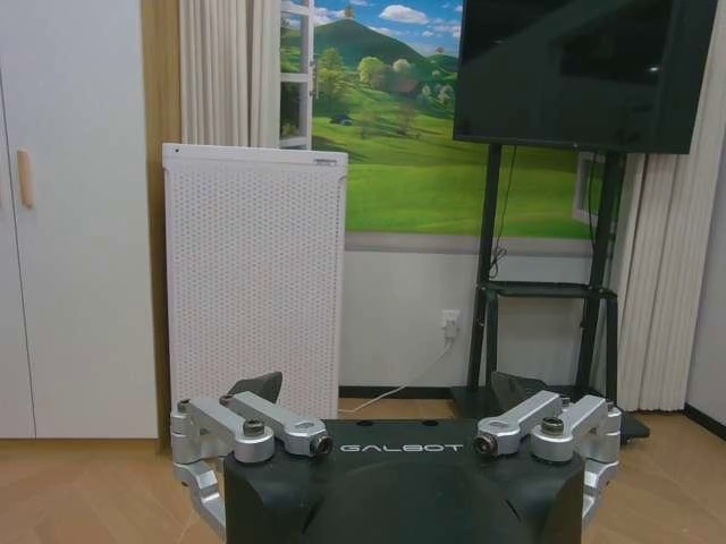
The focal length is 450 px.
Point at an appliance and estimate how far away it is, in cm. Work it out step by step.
Position in the image: (252, 278)
Edges: (168, 278), (341, 284)
Apparent size = sqrt((341 - 168)**2 + (284 - 278)**2) = 173 px
Actual size ~ 53.7 cm
Distance from the camera = focal length * actual size / apparent size = 450 * 53.7 / 173 = 139.7 cm
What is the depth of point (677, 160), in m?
1.82
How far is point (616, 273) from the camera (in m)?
1.93
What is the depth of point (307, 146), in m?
1.80
